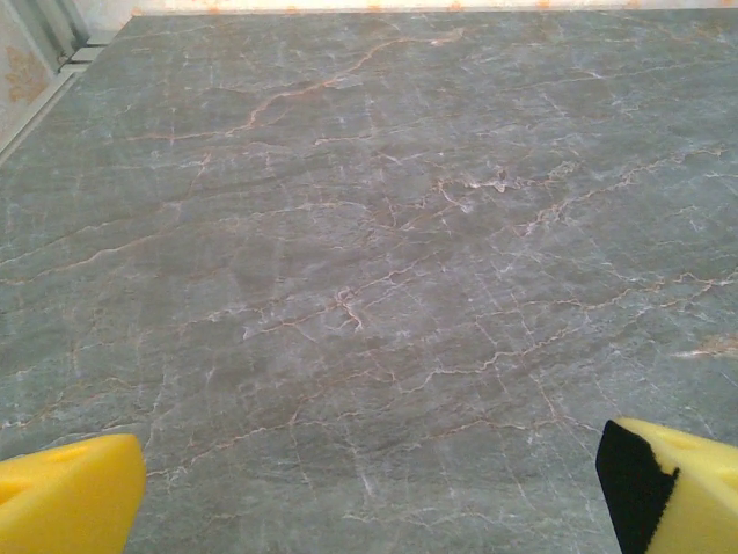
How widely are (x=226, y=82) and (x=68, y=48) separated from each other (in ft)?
0.689

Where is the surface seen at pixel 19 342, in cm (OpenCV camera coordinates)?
(-15.4, 2.9, 19.7)

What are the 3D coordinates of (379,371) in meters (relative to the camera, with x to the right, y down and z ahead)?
(0.004, 0.038, 0.182)

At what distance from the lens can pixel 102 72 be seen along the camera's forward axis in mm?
343

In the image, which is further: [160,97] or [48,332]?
[160,97]

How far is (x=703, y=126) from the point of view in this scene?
0.270 meters

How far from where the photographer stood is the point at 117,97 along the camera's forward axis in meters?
0.319

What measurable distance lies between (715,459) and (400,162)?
211 millimetres

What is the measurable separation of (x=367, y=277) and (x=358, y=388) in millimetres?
55

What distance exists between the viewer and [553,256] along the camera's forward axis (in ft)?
0.701

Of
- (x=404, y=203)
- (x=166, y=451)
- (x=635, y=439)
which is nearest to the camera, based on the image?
(x=635, y=439)

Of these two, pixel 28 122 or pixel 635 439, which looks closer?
pixel 635 439

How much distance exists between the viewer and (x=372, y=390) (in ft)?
0.580

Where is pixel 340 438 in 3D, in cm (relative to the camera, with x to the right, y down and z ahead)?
(-1.1, 5.9, 16.6)

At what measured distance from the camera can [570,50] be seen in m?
0.332

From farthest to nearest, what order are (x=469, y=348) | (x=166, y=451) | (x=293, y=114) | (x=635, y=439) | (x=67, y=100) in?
(x=67, y=100) → (x=293, y=114) → (x=469, y=348) → (x=166, y=451) → (x=635, y=439)

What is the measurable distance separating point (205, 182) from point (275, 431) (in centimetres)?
15.4

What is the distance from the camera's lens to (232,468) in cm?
16.1

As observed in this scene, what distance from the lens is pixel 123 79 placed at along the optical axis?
0.334 m

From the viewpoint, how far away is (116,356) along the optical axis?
0.624 ft

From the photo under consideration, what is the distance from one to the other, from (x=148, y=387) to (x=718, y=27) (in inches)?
17.76

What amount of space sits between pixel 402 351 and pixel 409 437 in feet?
0.115

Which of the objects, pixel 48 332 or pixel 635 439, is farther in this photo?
pixel 48 332
